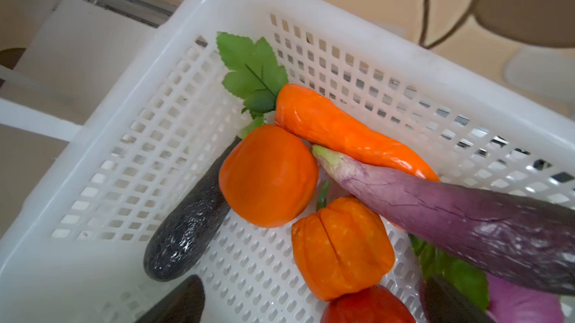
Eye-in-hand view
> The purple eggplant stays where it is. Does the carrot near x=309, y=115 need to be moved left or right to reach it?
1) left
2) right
2
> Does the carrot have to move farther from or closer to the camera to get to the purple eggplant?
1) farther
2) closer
2
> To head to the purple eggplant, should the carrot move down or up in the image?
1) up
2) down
2
